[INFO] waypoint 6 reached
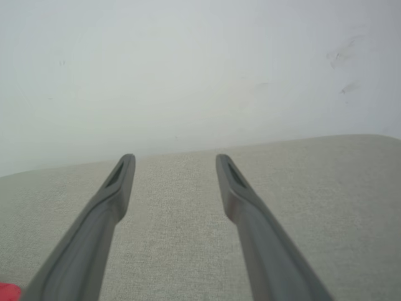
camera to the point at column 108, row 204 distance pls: 7.3 centimeters
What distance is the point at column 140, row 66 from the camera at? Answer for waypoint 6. 54.9 centimeters
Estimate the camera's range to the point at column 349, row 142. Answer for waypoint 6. 41.6 centimeters
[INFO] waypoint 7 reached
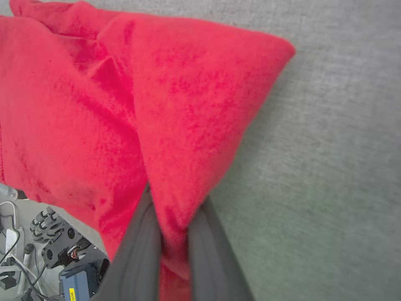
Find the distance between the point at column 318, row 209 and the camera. 10.4 centimeters
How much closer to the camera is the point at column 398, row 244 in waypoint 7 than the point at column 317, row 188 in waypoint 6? 22.1 centimeters
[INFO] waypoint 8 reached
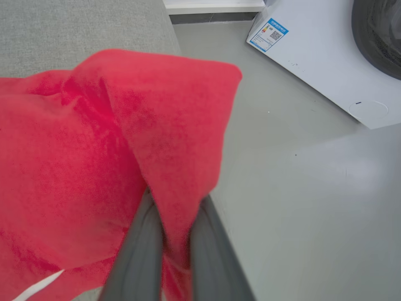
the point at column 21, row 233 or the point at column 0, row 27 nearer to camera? the point at column 21, row 233
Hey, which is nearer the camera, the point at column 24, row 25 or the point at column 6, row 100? the point at column 6, row 100
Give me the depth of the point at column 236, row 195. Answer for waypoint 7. 11.6 centimeters
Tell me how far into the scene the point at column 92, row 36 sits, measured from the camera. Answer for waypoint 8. 19.4 centimeters
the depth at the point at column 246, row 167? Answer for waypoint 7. 11.4 centimeters
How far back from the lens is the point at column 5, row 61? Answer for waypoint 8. 15.3 centimeters
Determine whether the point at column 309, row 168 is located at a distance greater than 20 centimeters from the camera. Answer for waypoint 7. no
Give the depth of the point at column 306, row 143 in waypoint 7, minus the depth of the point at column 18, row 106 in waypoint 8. -2.1 centimeters
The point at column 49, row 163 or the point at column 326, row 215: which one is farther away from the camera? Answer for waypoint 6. the point at column 49, row 163
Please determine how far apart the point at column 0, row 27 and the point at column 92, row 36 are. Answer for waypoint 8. 8.1 centimeters
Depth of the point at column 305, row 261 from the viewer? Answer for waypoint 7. 10.7 centimeters
